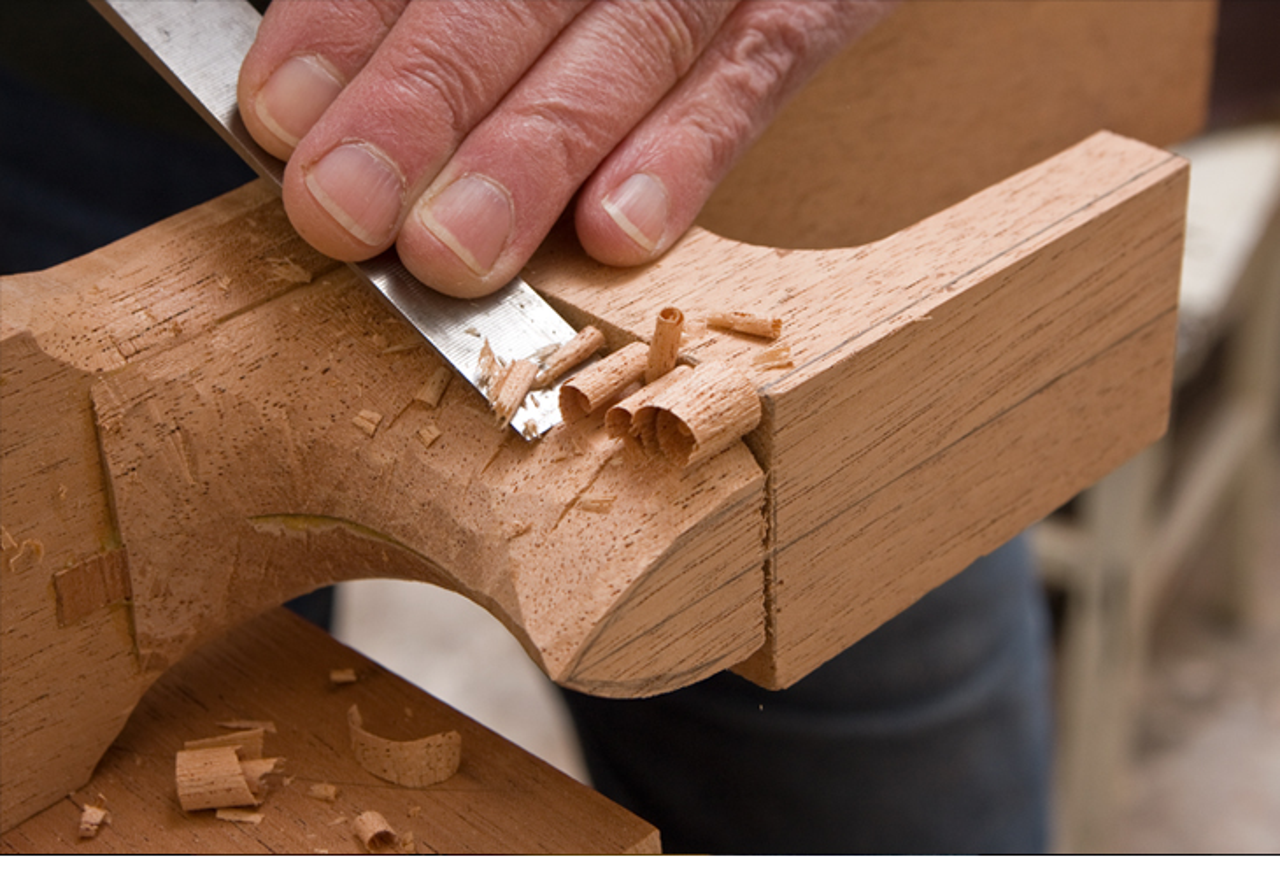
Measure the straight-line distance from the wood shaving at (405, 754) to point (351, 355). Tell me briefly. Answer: About 6.4 cm.
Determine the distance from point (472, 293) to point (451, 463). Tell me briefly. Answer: Somewhere around 3.0 cm.
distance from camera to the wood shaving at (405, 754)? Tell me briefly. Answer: Estimated at 32.0 cm.
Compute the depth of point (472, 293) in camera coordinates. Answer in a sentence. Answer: The camera is 32.2 cm from point (472, 293).
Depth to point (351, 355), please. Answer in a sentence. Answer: The depth is 32.3 cm.
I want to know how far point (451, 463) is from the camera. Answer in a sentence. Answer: The camera is 30.9 cm from point (451, 463).
